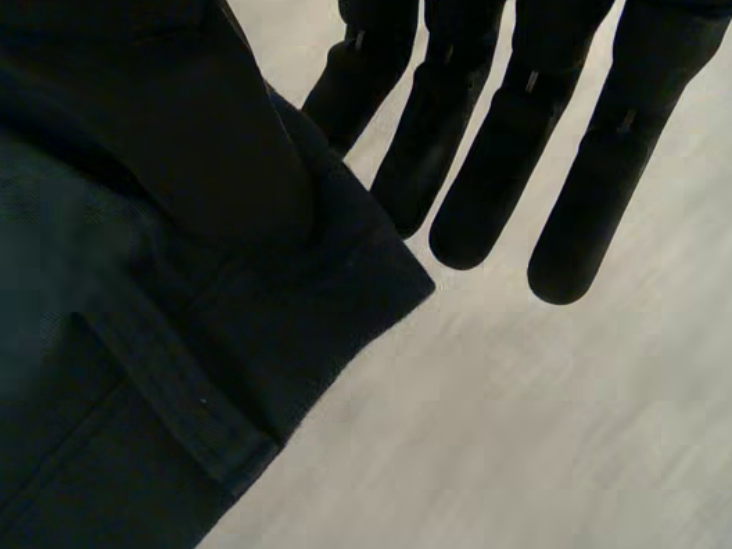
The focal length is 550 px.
**If you measured straight from the spot at 724,477 to the spot at 501,442 with a ruler, what would you get? Roughly is fine.**
0.14 m.

**Estimate how far the spot at 709,474 lies from the spot at 599,379 in the physical scene. Roughly is fine.**
0.09 m.

**i need the depth for the spot at 724,477
Roughly is fine.**
0.33 m.

